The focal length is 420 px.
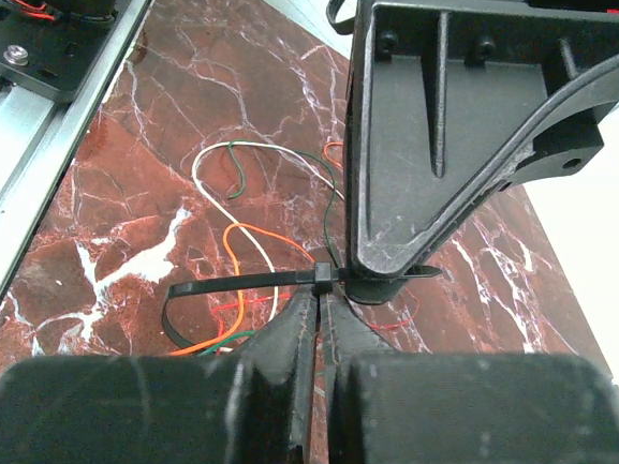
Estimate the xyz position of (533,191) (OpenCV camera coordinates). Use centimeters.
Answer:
(44.4, -8.1, 81.6)

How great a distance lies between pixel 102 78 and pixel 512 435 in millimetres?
352

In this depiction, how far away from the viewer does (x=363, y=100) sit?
0.117 meters

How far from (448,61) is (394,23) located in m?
0.022

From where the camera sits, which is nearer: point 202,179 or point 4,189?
point 4,189

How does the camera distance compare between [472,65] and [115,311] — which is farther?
[115,311]

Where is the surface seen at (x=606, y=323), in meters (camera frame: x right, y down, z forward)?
(0.456, 0.140, 0.623)

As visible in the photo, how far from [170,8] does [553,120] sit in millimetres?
409

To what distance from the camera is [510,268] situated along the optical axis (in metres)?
0.558

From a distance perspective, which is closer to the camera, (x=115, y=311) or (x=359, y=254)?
(x=359, y=254)

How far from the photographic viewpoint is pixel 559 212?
75.4 centimetres

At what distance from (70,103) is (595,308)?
0.738 m

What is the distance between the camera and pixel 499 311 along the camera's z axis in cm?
47.3

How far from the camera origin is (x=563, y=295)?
62.2 centimetres

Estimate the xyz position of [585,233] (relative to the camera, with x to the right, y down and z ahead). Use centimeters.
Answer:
(47.3, 0.2, 70.1)

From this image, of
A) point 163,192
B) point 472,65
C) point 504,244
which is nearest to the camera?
point 472,65

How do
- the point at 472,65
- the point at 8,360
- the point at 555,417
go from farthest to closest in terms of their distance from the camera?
the point at 8,360
the point at 472,65
the point at 555,417

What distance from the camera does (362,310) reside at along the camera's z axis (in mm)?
339

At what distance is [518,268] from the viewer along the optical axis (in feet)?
1.889

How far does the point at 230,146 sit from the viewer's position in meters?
0.355

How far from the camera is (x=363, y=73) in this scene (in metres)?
0.118

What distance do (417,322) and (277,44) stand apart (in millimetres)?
364

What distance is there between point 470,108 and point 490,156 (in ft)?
0.057
